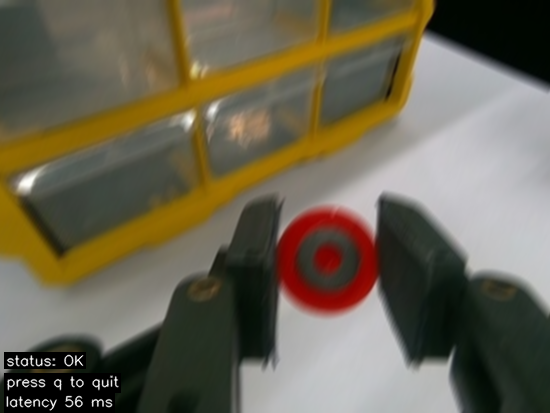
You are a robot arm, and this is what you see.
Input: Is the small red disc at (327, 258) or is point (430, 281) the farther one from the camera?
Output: small red disc at (327, 258)
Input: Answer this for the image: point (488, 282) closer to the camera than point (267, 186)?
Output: Yes.
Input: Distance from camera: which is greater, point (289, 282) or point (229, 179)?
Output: point (229, 179)
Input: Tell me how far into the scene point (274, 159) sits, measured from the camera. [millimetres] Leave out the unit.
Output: 350
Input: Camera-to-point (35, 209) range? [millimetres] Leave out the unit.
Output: 238
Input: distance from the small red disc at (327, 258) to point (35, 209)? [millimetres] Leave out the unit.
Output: 219
